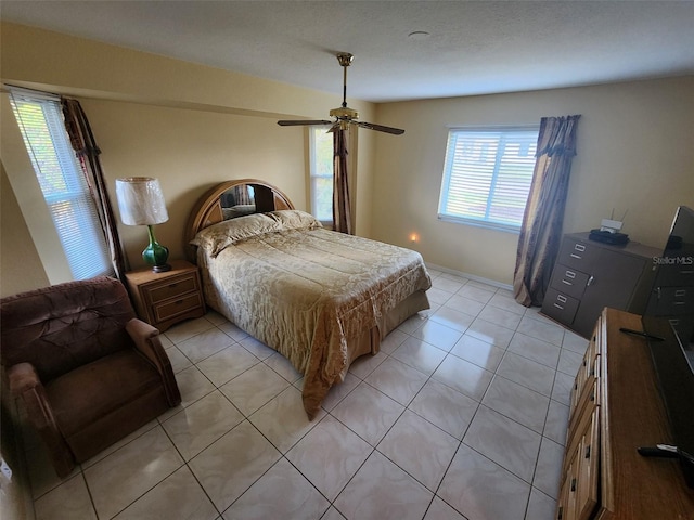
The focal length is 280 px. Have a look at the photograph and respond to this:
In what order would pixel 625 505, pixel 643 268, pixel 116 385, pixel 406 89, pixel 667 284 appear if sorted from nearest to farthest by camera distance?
pixel 625 505 < pixel 667 284 < pixel 116 385 < pixel 643 268 < pixel 406 89

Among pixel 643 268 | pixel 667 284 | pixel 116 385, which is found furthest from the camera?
pixel 643 268

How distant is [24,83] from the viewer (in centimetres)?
170

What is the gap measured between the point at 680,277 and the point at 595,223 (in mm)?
2020

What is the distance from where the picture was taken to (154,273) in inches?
100

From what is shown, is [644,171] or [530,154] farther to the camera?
[530,154]

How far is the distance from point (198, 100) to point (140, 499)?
9.09 ft

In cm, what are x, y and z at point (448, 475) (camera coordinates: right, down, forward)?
(57, 120, 154)

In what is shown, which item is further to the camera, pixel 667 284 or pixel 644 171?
pixel 644 171

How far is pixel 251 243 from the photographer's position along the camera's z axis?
9.70 feet

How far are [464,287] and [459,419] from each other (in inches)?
85.4

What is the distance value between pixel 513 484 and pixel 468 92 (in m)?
3.56

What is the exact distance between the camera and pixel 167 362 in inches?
69.3

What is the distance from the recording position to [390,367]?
2.31 m

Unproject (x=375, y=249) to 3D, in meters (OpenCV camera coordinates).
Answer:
(0.30, -0.11, 2.88)

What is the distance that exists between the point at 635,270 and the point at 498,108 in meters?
2.15

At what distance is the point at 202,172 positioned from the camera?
2992mm

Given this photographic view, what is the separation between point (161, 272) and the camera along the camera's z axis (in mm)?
2574

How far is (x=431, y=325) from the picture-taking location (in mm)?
2896

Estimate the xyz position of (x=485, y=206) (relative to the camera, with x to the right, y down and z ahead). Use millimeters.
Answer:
(1808, -702, 3609)

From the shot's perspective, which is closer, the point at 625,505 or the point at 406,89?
the point at 625,505

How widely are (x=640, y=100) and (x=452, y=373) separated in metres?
2.93

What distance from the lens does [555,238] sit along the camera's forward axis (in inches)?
120
